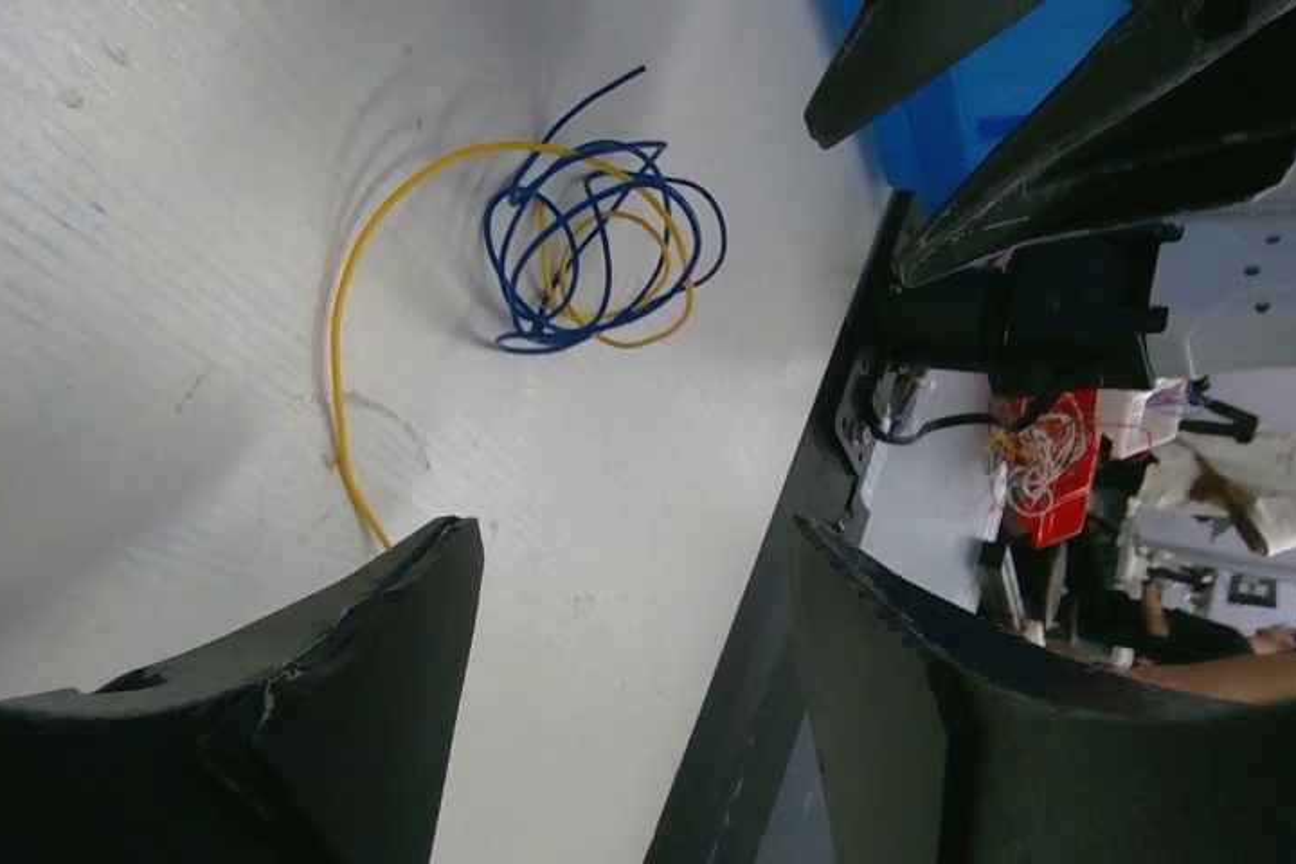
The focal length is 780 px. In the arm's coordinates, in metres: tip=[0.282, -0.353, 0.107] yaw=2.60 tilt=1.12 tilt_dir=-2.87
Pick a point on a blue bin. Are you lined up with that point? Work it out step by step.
Blue bin: at (938, 134)
Going straight down, the gripper lands at: (358, 480)
Error right in the picture ~ 0.314 m
Error up in the picture ~ 0.134 m
Picture right, in the arm's axes = (cos(yaw), sin(yaw)) = (cos(2.60), sin(2.60)) = (-0.857, 0.516)
Picture up, in the arm's axes = (-sin(yaw), cos(yaw)) = (-0.516, -0.857)
Move = error right * picture right + error up * picture up = 0.314 * (-0.857, 0.516) + 0.134 * (-0.516, -0.857) = (-0.338, 0.047) m
Target = tip + move = (0.282, -0.353) + (-0.338, 0.047) = (-0.056, -0.306) m
Distance to move = sqrt((-0.338)**2 + 0.047**2) = 0.341 m
Lined up (within 0.02 m)? 0.341 >= 0.02, so no
